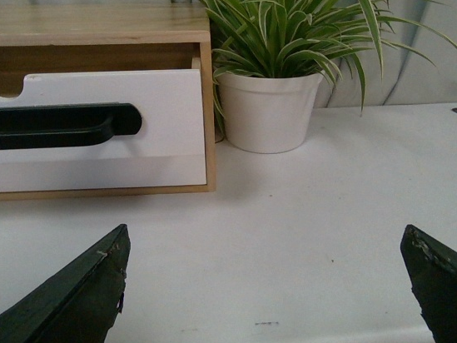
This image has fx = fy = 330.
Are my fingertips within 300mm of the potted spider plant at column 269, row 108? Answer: no
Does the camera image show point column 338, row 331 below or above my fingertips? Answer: below
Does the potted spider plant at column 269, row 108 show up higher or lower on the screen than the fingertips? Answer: higher
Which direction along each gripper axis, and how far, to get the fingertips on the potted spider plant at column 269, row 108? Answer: right: 46mm, down: 114mm, forward: 390mm
